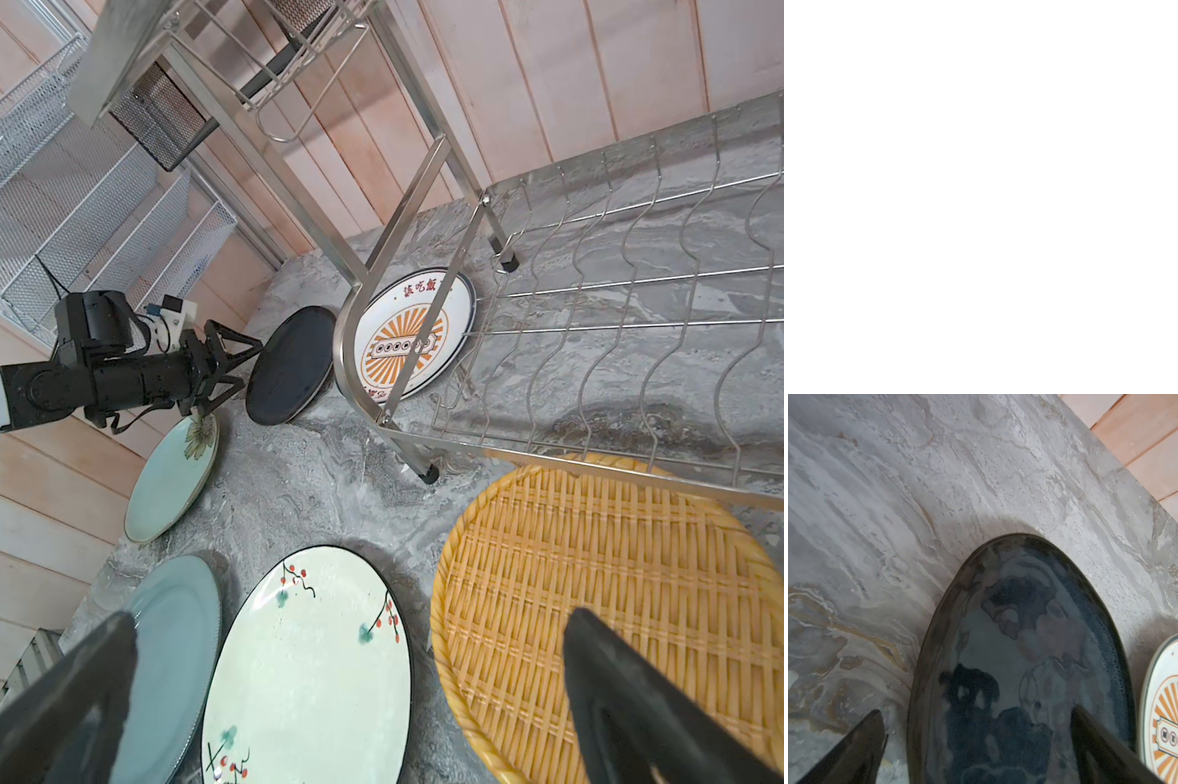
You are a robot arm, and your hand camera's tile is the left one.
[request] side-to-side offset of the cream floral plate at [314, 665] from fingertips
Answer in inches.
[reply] 0.9 to the left
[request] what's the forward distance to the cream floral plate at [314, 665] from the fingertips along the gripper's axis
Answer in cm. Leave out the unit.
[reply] 14.8
